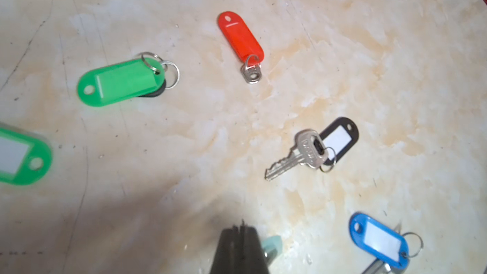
- If you walked around to the far side and faced the camera, would the blue key at pixel <377, 242> be on your left or right relative to the pale tag at pixel <273, 245>?
- left
- If you sort the green key at pixel <122, 81> and the pale tag at pixel <273, 245> by negative x ascending, which is at index 0, the green key at pixel <122, 81> or the pale tag at pixel <273, 245>?
- the pale tag
- Of the red key at pixel <242, 36> and the blue key at pixel <377, 242>, how many sit further right in the photo than the blue key at pixel <377, 242>: one or none?
- none
- In pixel coordinates, is x of the black key at pixel <337, 138> minus x of the green key at pixel <122, 81> positive or negative?
- positive
- If this photo were printed on clear film and viewed from the back, would the red key at pixel <242, 36> be on the left or right of the black key at pixel <337, 138>?
- right
- If the robot must leave behind whichever item appears nearer the bottom of the photo, which of the green key at pixel <122, 81> or the red key at pixel <242, 36> does it take?
- the red key
